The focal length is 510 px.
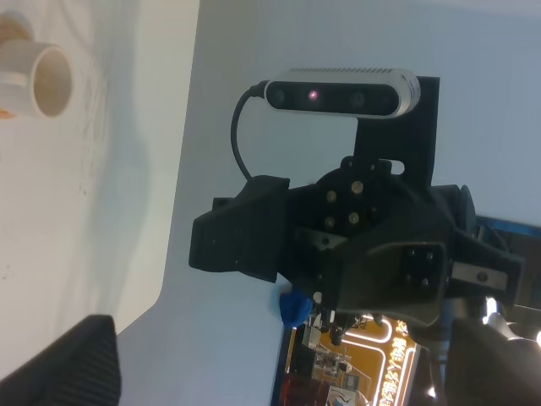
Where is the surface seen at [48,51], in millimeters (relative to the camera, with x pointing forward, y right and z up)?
(371, -157, 107)

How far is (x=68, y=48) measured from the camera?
450mm

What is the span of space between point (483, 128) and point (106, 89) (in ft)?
1.768

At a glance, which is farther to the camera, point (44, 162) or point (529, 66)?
point (529, 66)

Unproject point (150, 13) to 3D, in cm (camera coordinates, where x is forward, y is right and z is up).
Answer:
(58.8, -13.4, 21.1)

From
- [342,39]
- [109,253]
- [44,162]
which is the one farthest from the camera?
[342,39]

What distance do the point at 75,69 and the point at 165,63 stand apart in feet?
0.650

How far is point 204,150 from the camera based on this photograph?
0.850 meters

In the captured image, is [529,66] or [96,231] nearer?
[96,231]

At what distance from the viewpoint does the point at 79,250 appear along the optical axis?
52.3 centimetres

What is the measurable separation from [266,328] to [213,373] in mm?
123

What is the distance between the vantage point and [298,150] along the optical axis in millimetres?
820

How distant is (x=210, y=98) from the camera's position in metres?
0.840

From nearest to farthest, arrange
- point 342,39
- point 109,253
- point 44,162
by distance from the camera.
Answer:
1. point 44,162
2. point 109,253
3. point 342,39

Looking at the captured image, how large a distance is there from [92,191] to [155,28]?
211 mm

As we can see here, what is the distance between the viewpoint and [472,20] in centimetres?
75.4

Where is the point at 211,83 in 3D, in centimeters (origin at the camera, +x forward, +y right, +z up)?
(83.7, -9.3, 19.0)

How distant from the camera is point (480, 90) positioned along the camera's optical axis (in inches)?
29.99

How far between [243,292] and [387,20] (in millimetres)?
481

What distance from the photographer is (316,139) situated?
31.96 inches

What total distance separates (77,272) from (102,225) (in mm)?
60

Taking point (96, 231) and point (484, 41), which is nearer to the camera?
point (96, 231)

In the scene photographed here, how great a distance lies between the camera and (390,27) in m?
0.776
